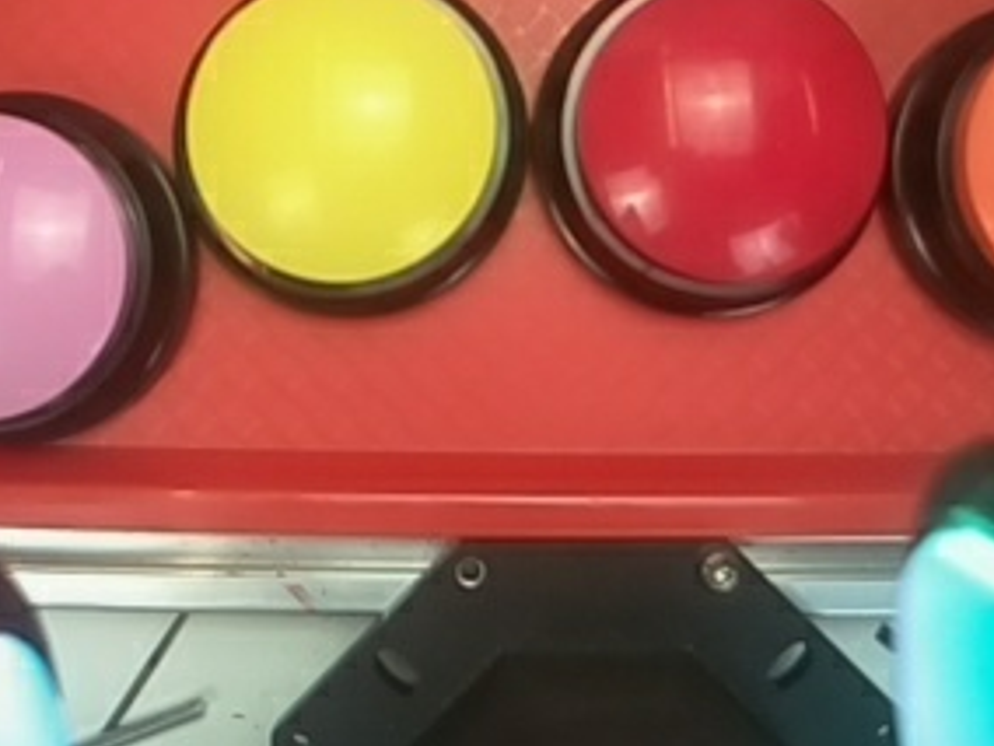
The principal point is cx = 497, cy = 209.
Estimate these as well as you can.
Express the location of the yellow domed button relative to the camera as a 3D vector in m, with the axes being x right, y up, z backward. (-0.033, 0.018, -0.261)
